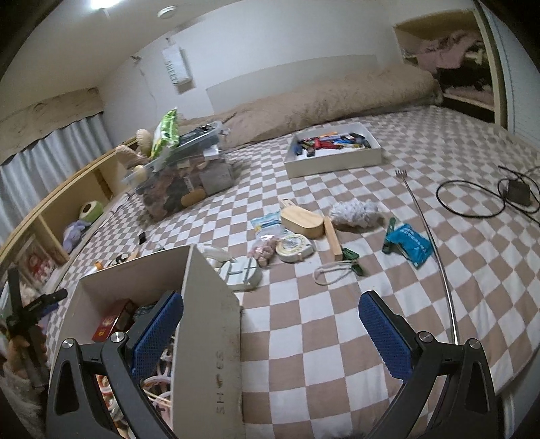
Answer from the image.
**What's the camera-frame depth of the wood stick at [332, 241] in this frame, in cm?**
30.2 cm

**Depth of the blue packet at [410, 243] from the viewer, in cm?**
24.1 cm

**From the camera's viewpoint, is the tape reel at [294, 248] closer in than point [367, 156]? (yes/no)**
yes

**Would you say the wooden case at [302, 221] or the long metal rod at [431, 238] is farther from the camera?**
the wooden case

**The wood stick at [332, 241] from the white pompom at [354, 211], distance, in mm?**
62 mm

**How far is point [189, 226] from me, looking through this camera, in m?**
0.537 m

